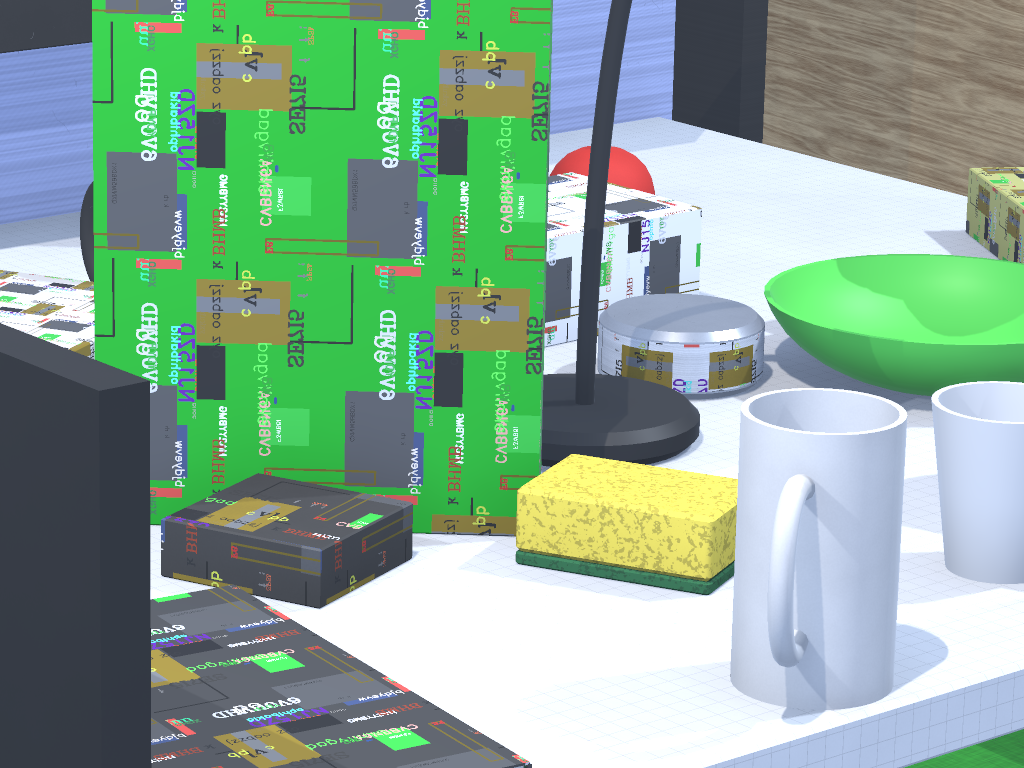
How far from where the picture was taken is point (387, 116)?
170.9 centimetres

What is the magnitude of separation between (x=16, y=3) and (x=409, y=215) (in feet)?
1.562

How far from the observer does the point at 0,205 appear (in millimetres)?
2296

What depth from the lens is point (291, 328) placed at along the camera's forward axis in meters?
1.737

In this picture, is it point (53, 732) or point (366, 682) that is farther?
point (366, 682)

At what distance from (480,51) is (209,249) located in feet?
0.491

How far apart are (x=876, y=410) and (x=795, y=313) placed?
47.6 centimetres

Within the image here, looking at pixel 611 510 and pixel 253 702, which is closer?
pixel 253 702

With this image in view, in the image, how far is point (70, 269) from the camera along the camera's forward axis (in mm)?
2203

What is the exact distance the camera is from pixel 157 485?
176.0 centimetres

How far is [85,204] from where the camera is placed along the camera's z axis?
205.2 centimetres

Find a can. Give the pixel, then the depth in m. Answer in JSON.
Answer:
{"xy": [683, 343], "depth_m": 1.966}

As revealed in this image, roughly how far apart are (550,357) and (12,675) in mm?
752

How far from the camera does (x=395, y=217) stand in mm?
1722

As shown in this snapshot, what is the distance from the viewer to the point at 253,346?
1740 millimetres

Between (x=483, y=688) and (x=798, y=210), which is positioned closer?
(x=483, y=688)

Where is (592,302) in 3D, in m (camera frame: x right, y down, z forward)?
(0.039, -0.039, 1.887)

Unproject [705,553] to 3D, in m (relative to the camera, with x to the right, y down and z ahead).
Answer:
(0.083, 0.073, 1.684)

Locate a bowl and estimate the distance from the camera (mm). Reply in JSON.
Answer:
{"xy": [907, 313], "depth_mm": 2093}
